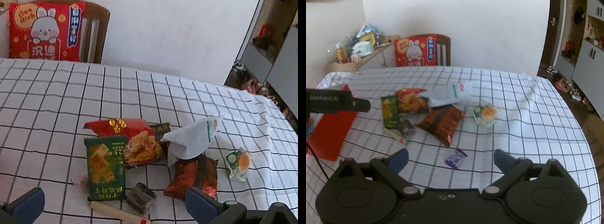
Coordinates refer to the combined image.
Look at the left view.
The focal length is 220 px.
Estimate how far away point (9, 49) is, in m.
0.876
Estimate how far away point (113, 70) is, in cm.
50.6
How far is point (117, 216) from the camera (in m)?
0.266
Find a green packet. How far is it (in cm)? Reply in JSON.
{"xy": [106, 168], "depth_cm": 26.7}
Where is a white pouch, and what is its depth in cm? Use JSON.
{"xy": [194, 138], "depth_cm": 29.6}
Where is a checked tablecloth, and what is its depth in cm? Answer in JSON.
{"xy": [47, 94], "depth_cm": 41.3}
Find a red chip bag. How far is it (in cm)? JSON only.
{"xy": [138, 141], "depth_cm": 29.2}
